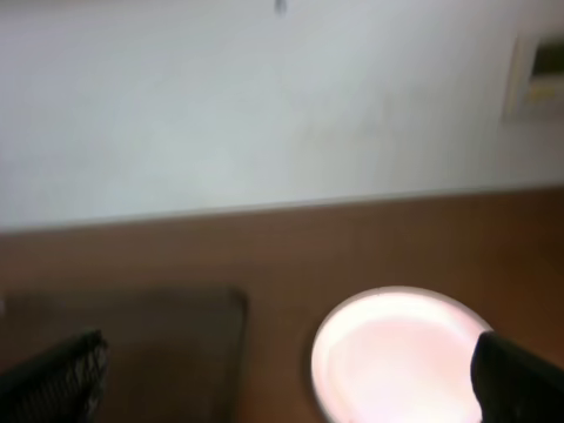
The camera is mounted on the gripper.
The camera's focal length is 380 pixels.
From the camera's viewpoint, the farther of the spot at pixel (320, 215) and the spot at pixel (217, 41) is the spot at pixel (320, 215).
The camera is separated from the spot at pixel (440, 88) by 596 millimetres.
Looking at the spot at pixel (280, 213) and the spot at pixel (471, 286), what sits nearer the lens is the spot at pixel (471, 286).
